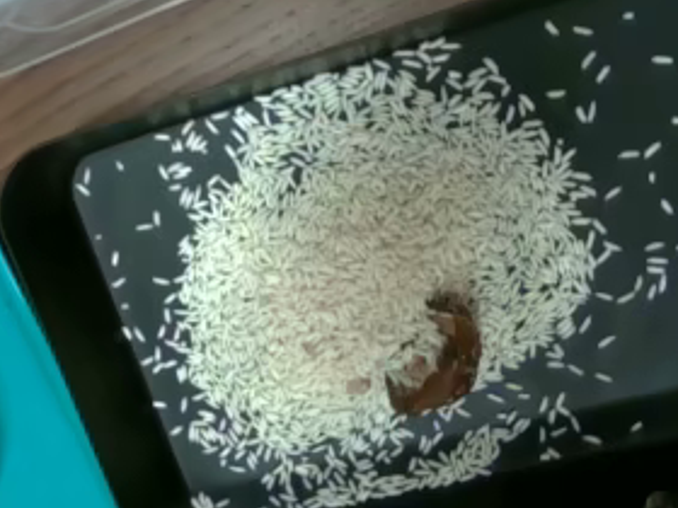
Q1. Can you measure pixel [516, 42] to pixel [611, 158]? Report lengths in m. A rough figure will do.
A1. ~0.05 meters

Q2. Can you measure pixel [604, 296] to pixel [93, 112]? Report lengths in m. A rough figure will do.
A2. ~0.20 meters

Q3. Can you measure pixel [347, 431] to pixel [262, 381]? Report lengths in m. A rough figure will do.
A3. ~0.04 meters

